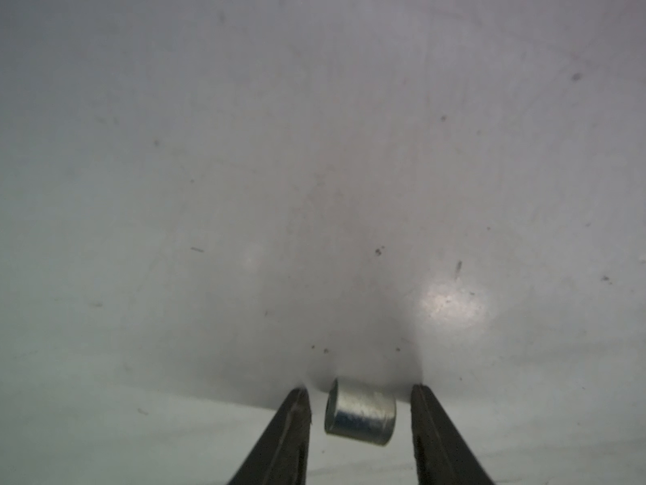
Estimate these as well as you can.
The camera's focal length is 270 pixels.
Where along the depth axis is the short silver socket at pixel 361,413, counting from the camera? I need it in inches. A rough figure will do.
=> 3 inches
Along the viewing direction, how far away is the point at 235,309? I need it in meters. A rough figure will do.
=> 0.08 meters
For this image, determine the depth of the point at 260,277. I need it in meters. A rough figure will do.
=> 0.08 meters
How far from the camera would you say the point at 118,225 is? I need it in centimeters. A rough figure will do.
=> 8 centimeters
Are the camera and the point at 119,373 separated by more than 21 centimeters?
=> no
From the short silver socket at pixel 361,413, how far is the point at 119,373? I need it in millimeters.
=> 80 millimeters
